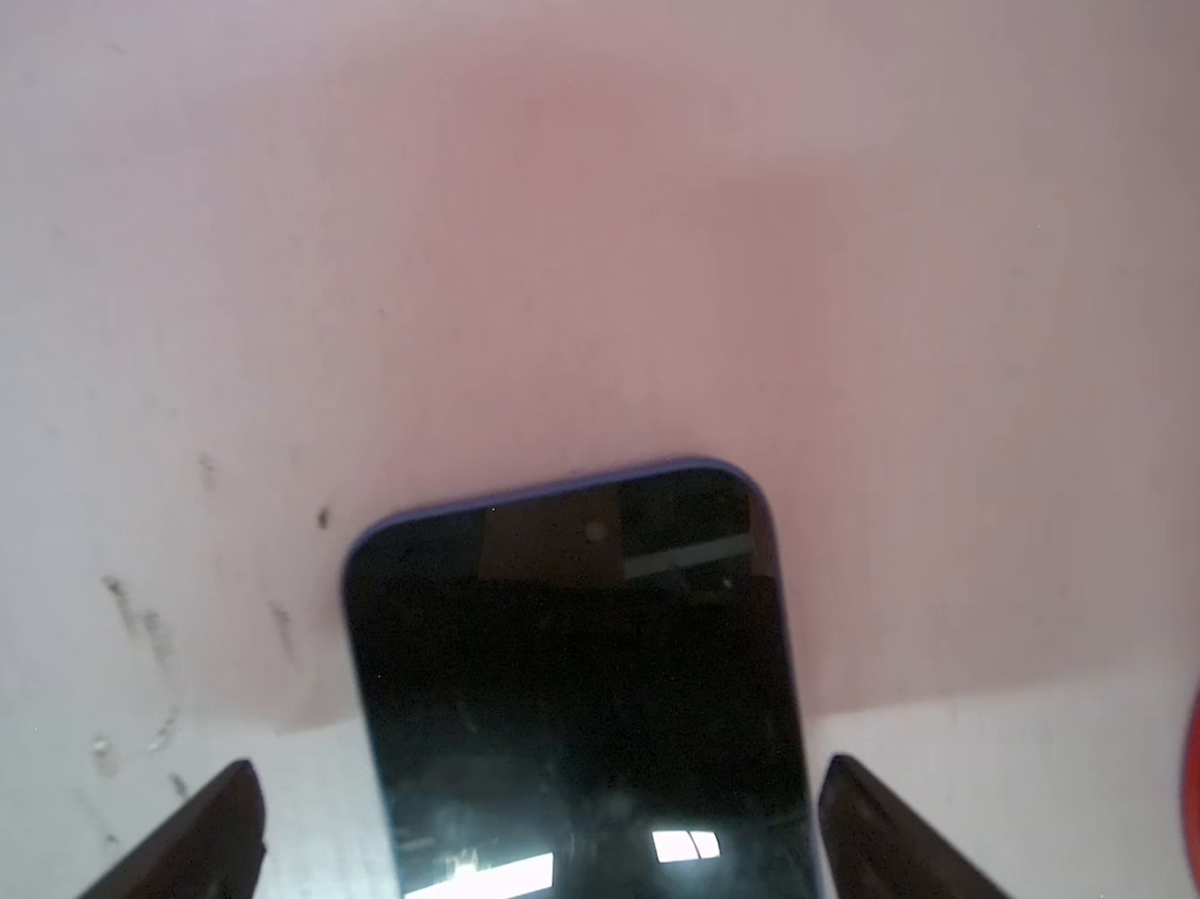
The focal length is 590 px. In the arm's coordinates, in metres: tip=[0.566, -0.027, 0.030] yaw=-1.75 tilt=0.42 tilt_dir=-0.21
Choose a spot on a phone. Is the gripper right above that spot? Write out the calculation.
Phone: at (567, 626)
Where the gripper would land: (549, 749)
Offset right in the image ≈ 0.003 m
Offset up in the image ≈ 0.021 m
Image right, in the arm's axes = (cos(yaw), sin(yaw)) = (cos(-1.75), sin(-1.75)) = (-0.178, -0.984)
Image up, in the arm's axes = (-sin(yaw), cos(yaw)) = (0.984, -0.178)
Move = offset right * image right + offset up * image up = 0.003 * (-0.178, -0.984) + 0.021 * (0.984, -0.178) = (0.020, -0.007) m
New position = tip + move = (0.566, -0.027) + (0.020, -0.007) = (0.586, -0.034) m
Distance to move = sqrt(0.020^2 + (-0.007)^2) = 0.021 m
Lined up (within 0.02 m)? 0.021 >= 0.02, so no
